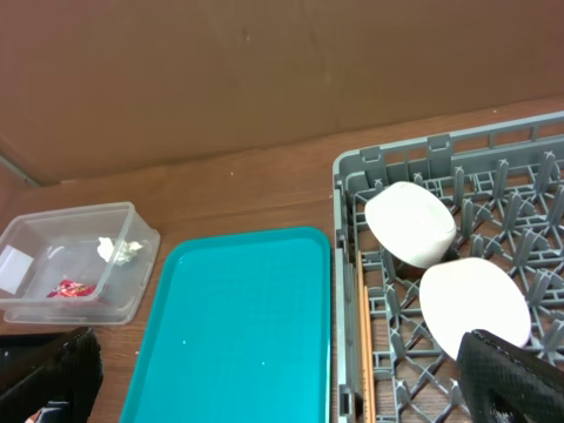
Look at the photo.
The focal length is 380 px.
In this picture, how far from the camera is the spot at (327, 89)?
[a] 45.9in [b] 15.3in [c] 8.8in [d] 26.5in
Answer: d
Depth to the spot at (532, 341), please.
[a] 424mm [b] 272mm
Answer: a
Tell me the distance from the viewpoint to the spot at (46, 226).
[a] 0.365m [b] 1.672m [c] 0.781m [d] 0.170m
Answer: c
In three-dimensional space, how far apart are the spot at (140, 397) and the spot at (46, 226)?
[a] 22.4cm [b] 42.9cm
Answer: b
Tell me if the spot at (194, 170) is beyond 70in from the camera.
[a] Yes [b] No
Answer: b
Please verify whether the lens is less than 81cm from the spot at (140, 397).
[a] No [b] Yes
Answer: b
